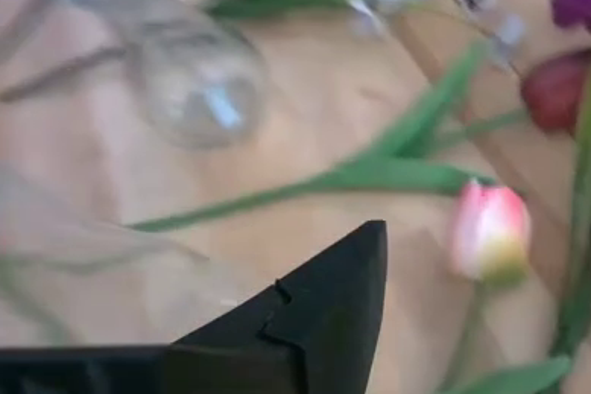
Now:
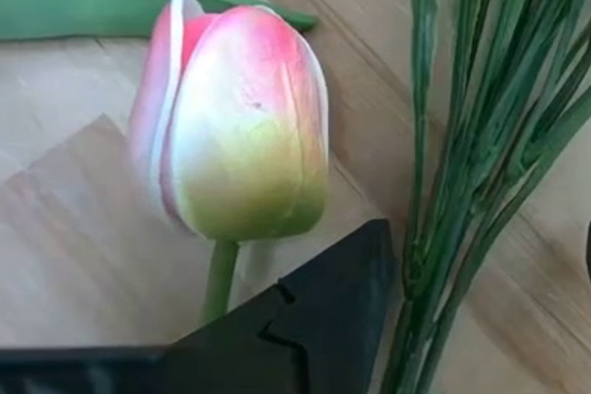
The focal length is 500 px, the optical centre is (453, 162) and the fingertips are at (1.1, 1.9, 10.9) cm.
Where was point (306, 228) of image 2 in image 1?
[516, 286]
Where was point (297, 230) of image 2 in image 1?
[512, 286]
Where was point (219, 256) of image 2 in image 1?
[475, 291]
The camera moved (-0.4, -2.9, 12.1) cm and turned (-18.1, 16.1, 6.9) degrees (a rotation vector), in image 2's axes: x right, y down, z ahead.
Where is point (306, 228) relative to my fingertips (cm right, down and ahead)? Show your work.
In image 1: (516, 286)
Lens distortion: small
Without the rotation = (516, 286) rotated by (18.1, -16.1, -6.9) degrees = (379, 125)
Parallax in y = 125 - 228 = -103 px
Pixels from centre = 125 - 162 = -37 px
Depth = (focal length · move down - pixels from centre · move ahead) / parallax = (500 · (-2.9) - (-37) · 12.1) / (-103) = (-1450 - (-447.7)) / (-103) = -1002.3 / (-103) = 9.7 cm
Right of the camera = (x - centre x) · depth / focal length = (306 - 453) · 9.7 / 500 = -2.9 cm
Down from the camera = (y - centre y) · depth / focal length = (228 - 162) · 9.7 / 500 = 1.3 cm
Offset = (right, down, depth) - fingertips = (-2.9, 1.3, 9.7) - (1.1, 1.9, 10.9) = (-4.0, -0.6, -1.2) cm
If I closed now, would that point be between the fingertips? maybe
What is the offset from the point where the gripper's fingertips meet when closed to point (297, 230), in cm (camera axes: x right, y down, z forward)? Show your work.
In image 1: (512, 286)
Lens distortion: small
Without the rotation = (512, 286) rotated by (18.1, -16.1, -6.9) degrees = (375, 126)
Parallax in y = 126 - 230 = -104 px
Pixels from centre = 126 - 162 = -36 px
Depth = (focal length · move down - pixels from centre · move ahead) / parallax = (500 · (-2.9) - (-36) · 12.1) / (-104) = (-1450 - (-435.6)) / (-104) = -1014.4 / (-104) = 9.8 cm
Right of the camera = (x - centre x) · depth / focal length = (297 - 453) · 9.8 / 500 = -3.1 cm
Down from the camera = (y - centre y) · depth / focal length = (230 - 162) · 9.8 / 500 = 1.3 cm
Offset = (right, down, depth) - fingertips = (-3.1, 1.3, 9.8) - (1.1, 1.9, 10.9) = (-4.2, -0.6, -1.1) cm
If I closed now, would that point be between the fingertips? maybe
